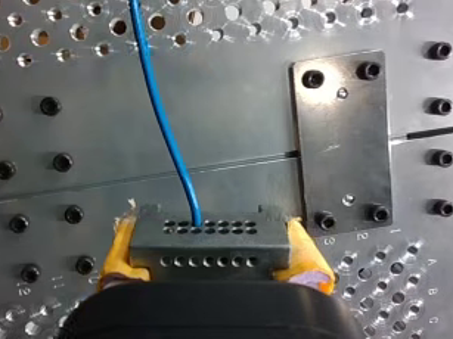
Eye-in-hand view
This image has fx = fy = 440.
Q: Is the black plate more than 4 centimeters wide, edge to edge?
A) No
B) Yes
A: B) Yes
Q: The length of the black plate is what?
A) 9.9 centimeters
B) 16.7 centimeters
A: A) 9.9 centimeters
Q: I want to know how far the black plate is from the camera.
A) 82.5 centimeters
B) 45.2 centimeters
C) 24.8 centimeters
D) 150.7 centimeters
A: C) 24.8 centimeters
